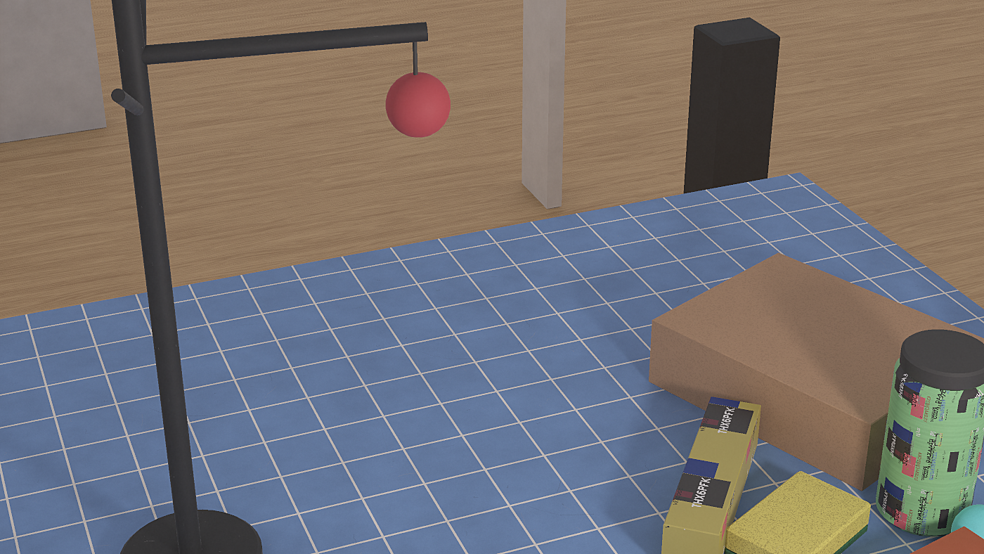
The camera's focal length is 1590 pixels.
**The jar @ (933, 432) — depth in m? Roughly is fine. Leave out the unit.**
1.2

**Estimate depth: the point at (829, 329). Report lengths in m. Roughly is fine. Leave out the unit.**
1.4

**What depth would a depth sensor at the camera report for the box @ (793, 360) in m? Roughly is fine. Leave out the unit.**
1.3

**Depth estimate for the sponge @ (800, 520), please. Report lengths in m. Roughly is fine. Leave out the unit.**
1.2

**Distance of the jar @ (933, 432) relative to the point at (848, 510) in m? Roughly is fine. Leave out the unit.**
0.1

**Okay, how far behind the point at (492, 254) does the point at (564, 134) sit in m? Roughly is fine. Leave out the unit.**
2.3

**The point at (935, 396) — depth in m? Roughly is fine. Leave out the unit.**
1.2

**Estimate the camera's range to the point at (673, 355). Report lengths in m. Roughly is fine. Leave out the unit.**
1.4

